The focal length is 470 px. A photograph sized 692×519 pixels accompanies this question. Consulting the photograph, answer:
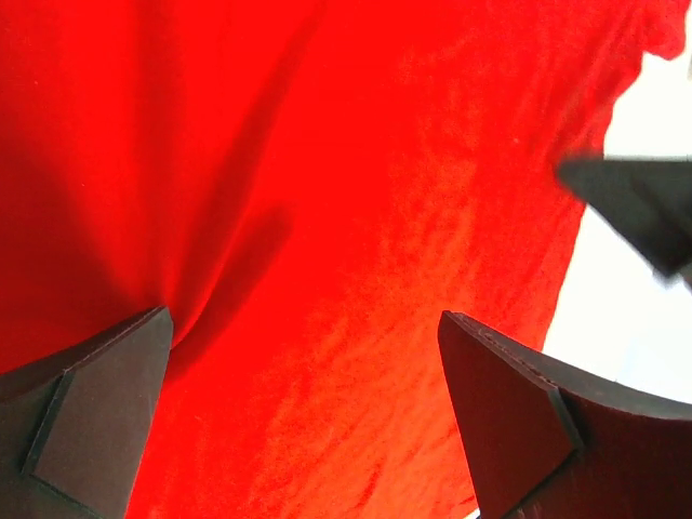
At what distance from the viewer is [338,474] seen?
0.826 feet

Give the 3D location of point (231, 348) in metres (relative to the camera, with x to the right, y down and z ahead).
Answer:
(-0.043, 0.033, 0.171)

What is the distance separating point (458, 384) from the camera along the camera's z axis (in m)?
0.131

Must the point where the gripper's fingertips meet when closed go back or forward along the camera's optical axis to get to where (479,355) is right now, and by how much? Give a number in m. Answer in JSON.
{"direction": "back", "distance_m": 0.032}

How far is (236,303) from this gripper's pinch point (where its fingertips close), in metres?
0.030

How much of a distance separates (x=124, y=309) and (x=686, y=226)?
24.5 centimetres

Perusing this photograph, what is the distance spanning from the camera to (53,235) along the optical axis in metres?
0.117

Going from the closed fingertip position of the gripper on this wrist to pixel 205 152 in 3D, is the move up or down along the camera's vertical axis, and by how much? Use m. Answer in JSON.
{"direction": "up", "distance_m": 0.051}

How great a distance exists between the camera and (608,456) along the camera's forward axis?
68 millimetres

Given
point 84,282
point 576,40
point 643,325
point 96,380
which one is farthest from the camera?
point 643,325

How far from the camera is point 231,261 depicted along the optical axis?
15.8 centimetres

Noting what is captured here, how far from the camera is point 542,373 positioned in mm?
93

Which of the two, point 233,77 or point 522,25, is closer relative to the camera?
point 233,77

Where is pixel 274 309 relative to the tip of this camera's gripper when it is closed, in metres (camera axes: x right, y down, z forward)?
(-0.013, 0.001, 0.031)

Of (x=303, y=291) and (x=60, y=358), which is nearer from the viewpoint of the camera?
(x=60, y=358)

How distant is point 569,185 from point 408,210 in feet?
0.308

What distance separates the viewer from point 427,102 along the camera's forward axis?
0.208 metres

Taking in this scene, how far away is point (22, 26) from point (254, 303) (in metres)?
0.107

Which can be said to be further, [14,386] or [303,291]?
[303,291]

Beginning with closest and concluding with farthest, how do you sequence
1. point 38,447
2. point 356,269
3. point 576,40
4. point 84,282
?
point 38,447
point 84,282
point 356,269
point 576,40

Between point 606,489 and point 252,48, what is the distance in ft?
0.455

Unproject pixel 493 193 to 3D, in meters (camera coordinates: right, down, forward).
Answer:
(0.084, -0.038, 0.276)

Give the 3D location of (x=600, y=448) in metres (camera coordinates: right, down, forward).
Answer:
(0.037, 0.027, 0.070)

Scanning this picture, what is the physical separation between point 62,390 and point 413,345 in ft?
0.672

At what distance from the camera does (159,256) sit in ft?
0.457

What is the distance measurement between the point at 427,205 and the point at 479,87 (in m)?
0.064

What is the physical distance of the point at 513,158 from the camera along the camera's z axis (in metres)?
0.280
